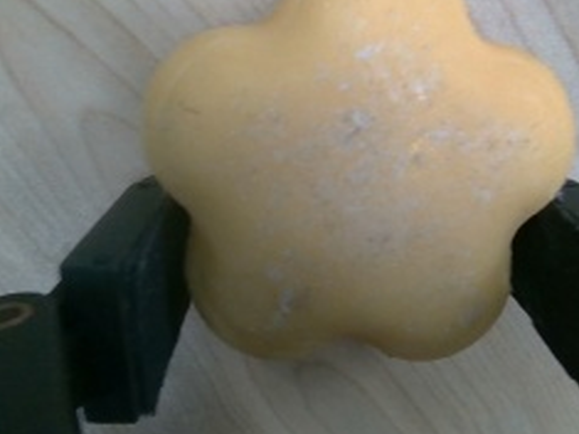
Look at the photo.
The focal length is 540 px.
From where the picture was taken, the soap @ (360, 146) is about 0.07 m away.
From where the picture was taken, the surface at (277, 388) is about 0.12 m away.
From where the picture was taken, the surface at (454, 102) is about 0.07 m away.
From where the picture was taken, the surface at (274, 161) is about 0.07 m away.
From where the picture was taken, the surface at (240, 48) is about 0.07 m away.
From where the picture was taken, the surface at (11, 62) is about 0.10 m away.
